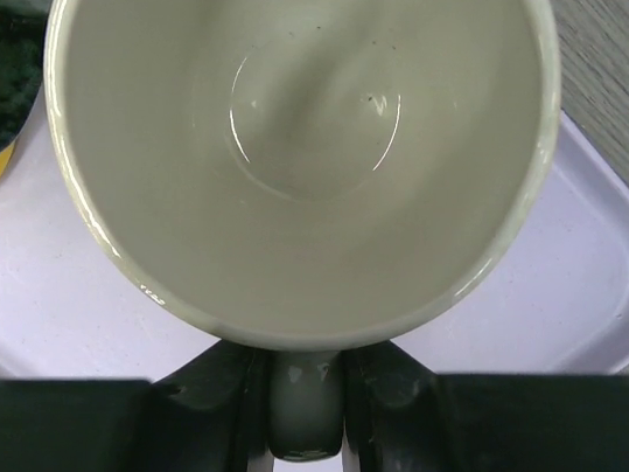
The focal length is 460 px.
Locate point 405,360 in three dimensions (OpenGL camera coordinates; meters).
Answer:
(0.018, -0.024, -0.089)

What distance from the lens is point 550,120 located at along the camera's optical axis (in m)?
0.079

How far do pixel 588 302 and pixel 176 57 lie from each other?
16.3 centimetres

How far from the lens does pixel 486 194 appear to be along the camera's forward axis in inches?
3.55

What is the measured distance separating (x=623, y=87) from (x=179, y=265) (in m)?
0.152

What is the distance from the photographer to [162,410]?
1.61 inches

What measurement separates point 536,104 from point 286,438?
82 millimetres

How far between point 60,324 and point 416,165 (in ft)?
0.494

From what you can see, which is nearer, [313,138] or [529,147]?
[529,147]

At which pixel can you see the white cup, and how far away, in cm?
[298,139], 14.1 cm

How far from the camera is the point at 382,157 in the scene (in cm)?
13.9

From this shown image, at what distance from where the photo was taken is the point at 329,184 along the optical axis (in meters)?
0.143

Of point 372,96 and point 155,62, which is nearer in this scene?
point 155,62

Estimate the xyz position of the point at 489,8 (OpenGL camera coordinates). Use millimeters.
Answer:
(34, 44, -89)

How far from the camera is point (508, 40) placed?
87 millimetres

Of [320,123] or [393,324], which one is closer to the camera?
[393,324]

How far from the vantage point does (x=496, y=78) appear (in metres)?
0.093

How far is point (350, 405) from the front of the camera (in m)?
0.092
